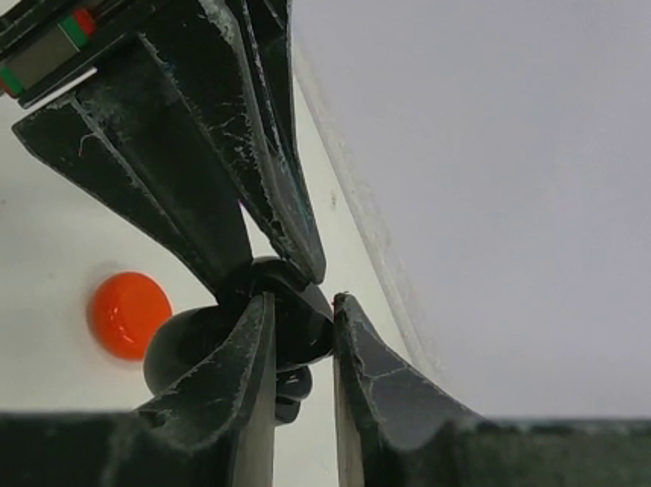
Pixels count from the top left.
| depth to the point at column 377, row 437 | 6 cm |
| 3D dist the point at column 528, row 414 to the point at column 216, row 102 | 58 cm |
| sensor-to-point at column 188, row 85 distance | 14 cm |
